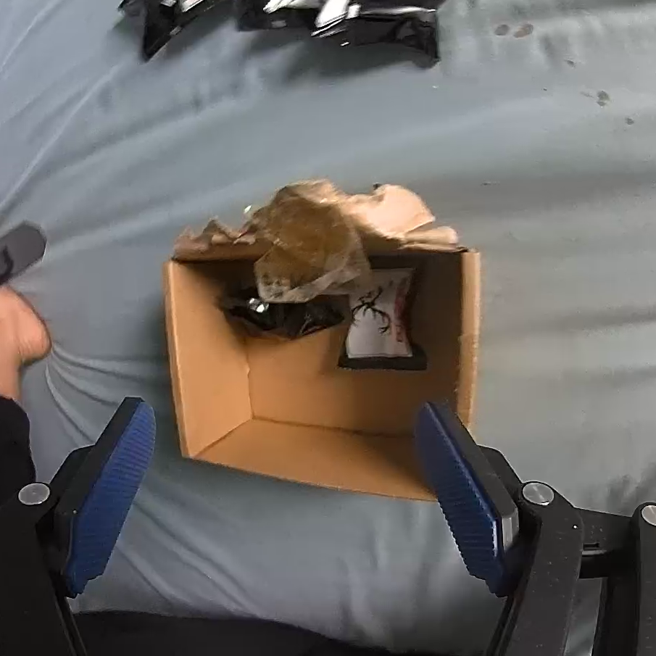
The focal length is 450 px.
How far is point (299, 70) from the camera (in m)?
0.288
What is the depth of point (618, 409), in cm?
22.2
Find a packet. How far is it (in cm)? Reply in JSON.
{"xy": [377, 342], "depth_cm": 27.2}
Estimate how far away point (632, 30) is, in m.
0.178
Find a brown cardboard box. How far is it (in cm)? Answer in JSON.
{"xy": [256, 404], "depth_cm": 33.9}
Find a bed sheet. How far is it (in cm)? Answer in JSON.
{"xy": [638, 117], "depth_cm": 19.0}
